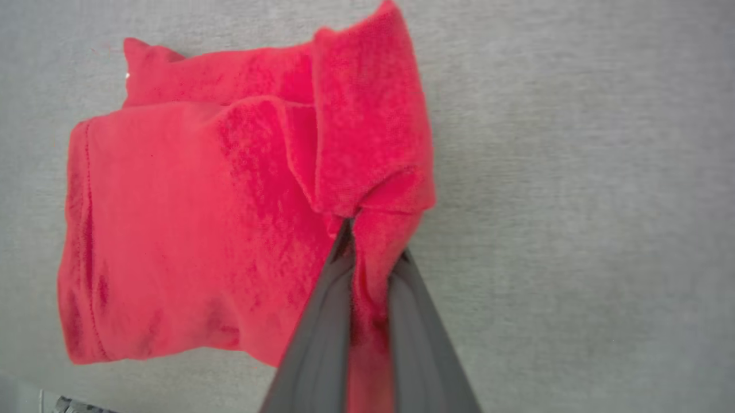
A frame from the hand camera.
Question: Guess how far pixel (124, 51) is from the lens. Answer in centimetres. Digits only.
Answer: 16.5

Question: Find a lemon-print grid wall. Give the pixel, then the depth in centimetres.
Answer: not in frame

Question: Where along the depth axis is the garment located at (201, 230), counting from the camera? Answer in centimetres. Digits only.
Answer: 12.7

